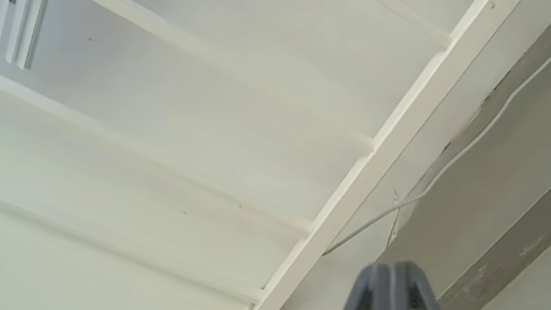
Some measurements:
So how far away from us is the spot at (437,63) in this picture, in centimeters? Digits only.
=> 70.5
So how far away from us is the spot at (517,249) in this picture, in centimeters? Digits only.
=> 67.2
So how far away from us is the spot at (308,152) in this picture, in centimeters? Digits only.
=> 103.2
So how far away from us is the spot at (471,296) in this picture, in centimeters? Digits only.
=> 72.3
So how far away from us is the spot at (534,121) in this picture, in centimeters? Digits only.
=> 72.8
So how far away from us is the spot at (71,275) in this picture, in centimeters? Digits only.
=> 92.4
